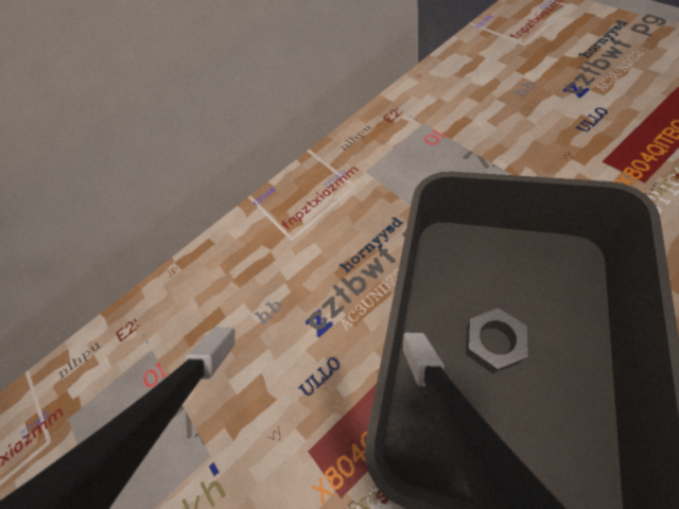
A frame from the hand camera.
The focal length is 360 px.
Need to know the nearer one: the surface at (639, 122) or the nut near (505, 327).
The nut near (505, 327).

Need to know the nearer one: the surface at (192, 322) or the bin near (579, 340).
The bin near (579, 340).

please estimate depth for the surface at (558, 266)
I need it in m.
0.29 m.

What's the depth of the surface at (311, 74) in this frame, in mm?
629 mm.

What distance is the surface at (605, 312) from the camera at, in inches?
11 in.

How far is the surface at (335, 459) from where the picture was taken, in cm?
26 cm.

